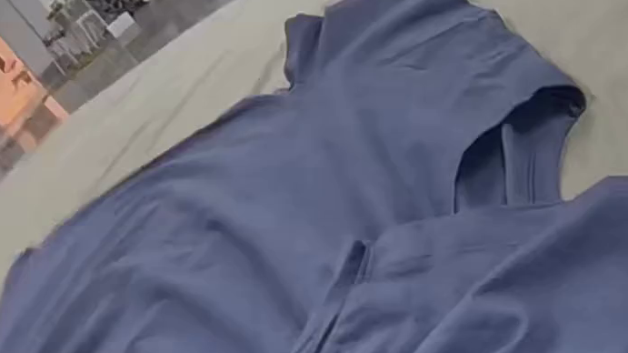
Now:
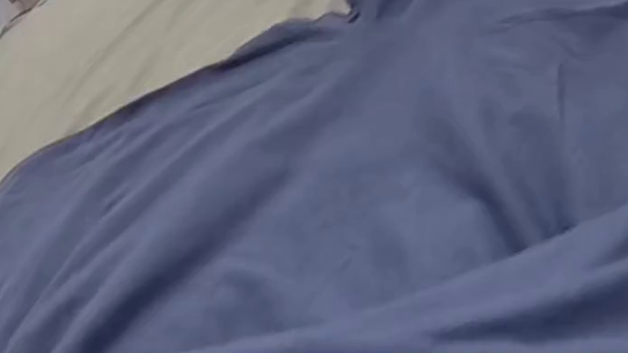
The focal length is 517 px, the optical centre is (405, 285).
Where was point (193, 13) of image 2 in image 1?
[160, 150]
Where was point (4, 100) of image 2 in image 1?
[3, 246]
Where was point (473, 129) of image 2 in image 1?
[377, 197]
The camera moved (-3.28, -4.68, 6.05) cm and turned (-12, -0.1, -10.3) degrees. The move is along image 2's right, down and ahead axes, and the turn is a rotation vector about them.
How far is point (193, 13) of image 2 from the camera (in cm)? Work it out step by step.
In image 1: (160, 150)
Lens distortion: too large to triangulate
Depth: about 42.9 cm
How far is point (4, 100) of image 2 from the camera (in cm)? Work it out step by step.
In image 1: (3, 246)
Lens distortion: too large to triangulate
Depth: about 57.0 cm
